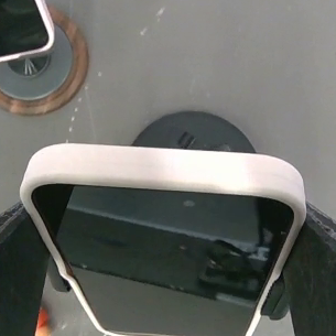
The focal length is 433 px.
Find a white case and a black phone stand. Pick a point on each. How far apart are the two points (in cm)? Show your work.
White case: pixel (163, 237), depth ≈ 12.7 cm
Black phone stand: pixel (194, 132), depth ≈ 34.9 cm
Difference across the image ≈ 3.9 cm
Depth difference = 34.9 - 12.7 = 22.2 cm
Straight-line distance = sqrt(difference across the image^2 + depth difference^2) = sqrt(3.9^2 + 22.2^2) = 22.5 cm
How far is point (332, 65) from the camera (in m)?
0.375
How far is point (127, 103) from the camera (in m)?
0.365
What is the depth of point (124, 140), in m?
0.362
